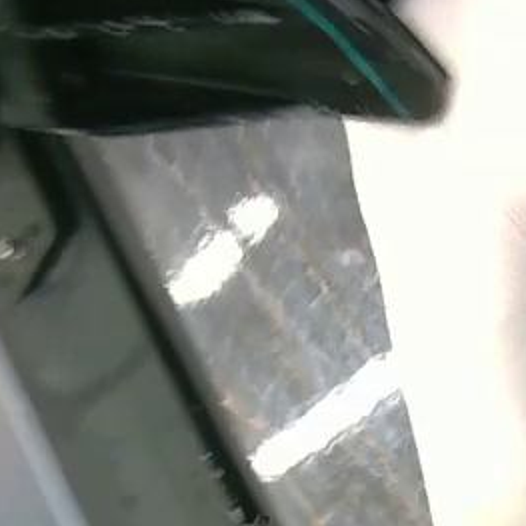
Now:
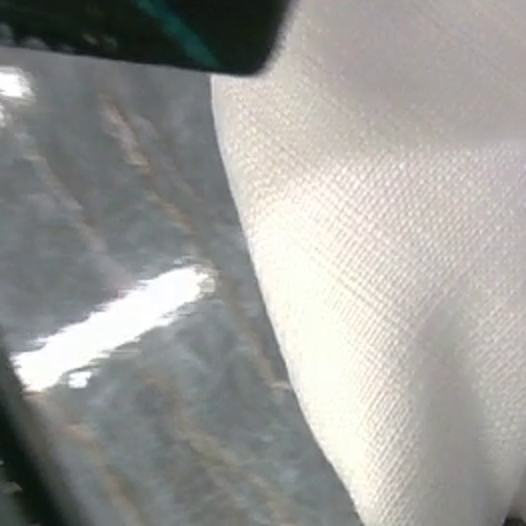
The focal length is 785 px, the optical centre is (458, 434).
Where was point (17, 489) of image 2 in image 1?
[222, 475]
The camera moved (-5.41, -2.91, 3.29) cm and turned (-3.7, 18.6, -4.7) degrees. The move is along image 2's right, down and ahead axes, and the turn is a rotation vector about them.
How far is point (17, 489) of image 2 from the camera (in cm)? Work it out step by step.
Match in image 1: (222, 475)
Lens distortion: small
Without the rotation = (222, 475) rotated by (3.7, -18.6, 4.7) degrees = (-99, 392)
Parallax in x = -99 - 17 = -116 px
Pixels from centre = -99 - 458 = -557 px
Depth = (focal length * move right - pixels from centre * move ahead) / parallax = (785 * (-5.41) - (-557) * 3.29) / (-116) = (-4246.85 - (-1832.53)) / (-116) = -2414.32 / (-116) = 20.8 cm
